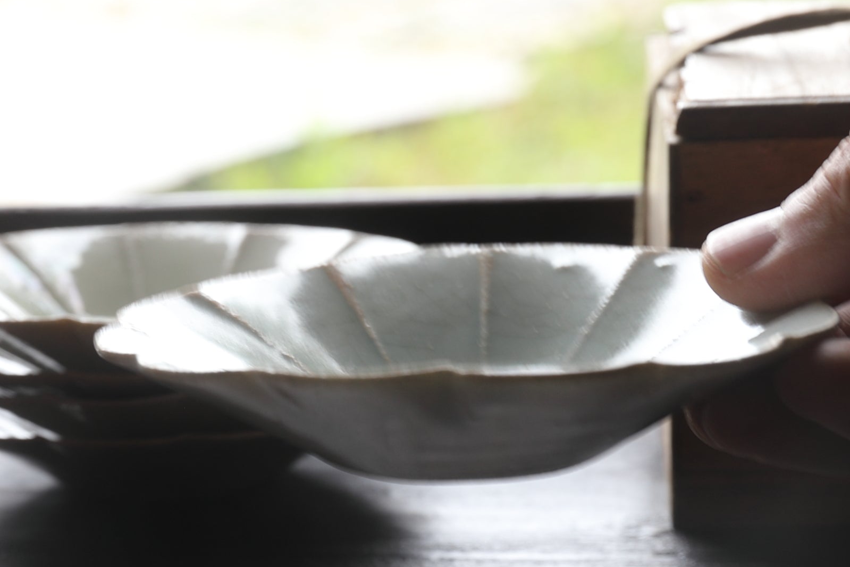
The estimate for the length of the white bowl located at (456, 353) is 14.3 centimetres.
